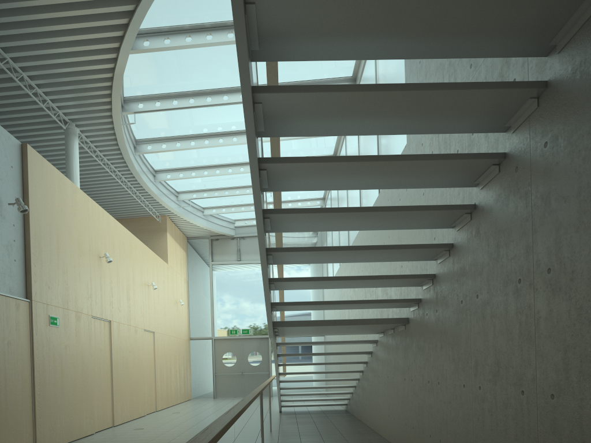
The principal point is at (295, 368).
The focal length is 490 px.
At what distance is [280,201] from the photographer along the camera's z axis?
470 centimetres

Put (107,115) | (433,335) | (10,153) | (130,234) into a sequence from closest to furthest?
(433,335) → (10,153) → (107,115) → (130,234)

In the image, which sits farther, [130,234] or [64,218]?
[130,234]

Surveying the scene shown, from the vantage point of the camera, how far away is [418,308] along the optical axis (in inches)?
199

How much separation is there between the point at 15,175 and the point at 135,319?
16.0 ft

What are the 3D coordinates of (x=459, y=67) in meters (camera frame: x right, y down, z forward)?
(1.24, -2.28, 3.73)

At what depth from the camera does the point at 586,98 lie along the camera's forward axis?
2.20m

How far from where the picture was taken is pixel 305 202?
15521mm

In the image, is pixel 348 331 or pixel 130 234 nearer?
pixel 348 331

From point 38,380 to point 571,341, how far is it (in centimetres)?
636

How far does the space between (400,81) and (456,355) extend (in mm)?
3605

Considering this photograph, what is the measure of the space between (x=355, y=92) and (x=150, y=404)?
10571 millimetres

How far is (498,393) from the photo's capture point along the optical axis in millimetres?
3204

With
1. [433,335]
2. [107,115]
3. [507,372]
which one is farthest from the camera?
[107,115]

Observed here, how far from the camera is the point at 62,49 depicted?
20.9 ft

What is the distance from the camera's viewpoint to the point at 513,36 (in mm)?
2346

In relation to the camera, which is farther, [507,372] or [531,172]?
[507,372]

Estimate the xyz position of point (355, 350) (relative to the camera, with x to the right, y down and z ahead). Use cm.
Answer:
(118, -34, 970)

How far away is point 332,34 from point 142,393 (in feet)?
32.8

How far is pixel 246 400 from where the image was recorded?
3305 millimetres

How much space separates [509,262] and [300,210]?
143 cm

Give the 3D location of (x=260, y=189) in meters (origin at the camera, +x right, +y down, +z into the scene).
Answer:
(-0.23, -1.14, 3.11)

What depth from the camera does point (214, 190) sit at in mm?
13776
